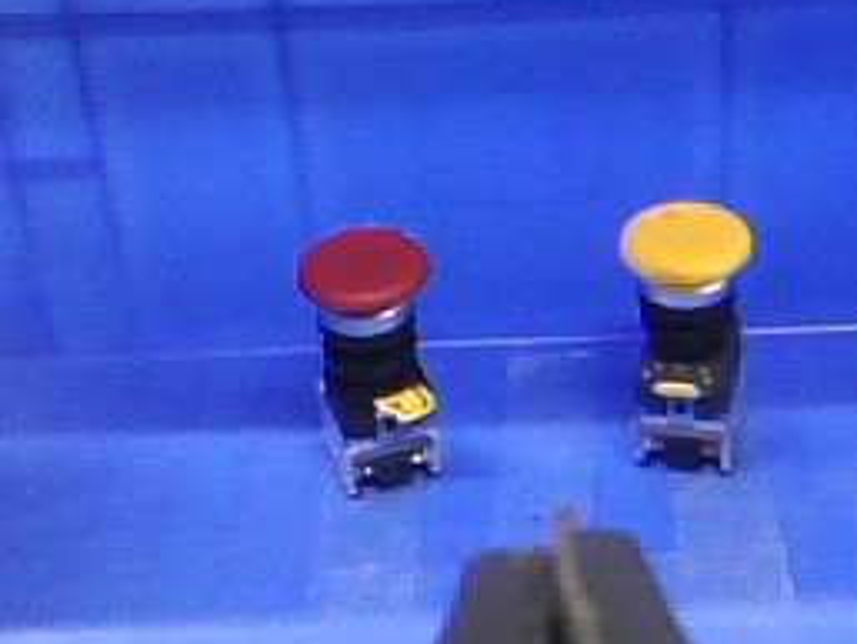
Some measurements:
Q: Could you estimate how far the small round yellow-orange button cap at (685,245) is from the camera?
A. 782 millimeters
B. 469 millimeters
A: B
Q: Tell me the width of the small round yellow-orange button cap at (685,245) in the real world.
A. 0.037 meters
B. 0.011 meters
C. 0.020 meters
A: A
